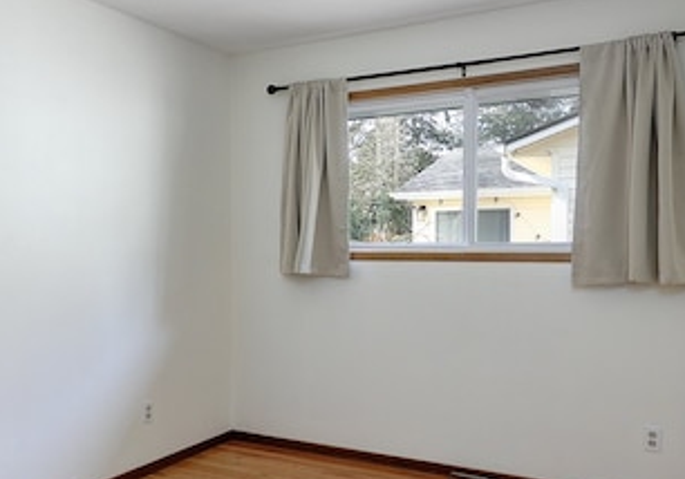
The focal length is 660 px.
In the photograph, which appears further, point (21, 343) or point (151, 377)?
point (151, 377)

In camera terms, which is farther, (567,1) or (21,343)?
(567,1)

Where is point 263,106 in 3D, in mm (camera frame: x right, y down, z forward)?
(-538, -879, 4386)

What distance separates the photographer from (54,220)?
3.17 meters

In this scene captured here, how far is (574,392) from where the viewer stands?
3486mm

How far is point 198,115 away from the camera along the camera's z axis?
164 inches

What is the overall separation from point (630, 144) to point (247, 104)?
2.36 m

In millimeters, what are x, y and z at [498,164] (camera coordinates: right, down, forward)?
(855, -415, 3776)

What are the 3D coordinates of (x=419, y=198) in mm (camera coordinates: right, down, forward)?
(445, -242, 3974)

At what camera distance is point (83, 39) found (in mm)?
3354

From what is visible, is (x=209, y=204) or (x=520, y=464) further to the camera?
(x=209, y=204)

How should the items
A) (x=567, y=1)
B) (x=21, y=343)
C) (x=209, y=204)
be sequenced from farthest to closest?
(x=209, y=204) > (x=567, y=1) > (x=21, y=343)

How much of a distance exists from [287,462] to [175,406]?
30.0 inches

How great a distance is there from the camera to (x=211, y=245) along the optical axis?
14.1ft

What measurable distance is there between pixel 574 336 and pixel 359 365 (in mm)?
1247

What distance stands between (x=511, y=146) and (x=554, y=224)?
49 cm

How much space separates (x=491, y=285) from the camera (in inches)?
145

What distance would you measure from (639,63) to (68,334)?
3.10m

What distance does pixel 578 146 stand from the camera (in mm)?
3487

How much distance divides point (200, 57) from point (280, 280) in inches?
60.0

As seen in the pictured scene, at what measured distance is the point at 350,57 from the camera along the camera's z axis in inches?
162

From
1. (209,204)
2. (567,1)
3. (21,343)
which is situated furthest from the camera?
(209,204)

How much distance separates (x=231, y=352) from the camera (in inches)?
175
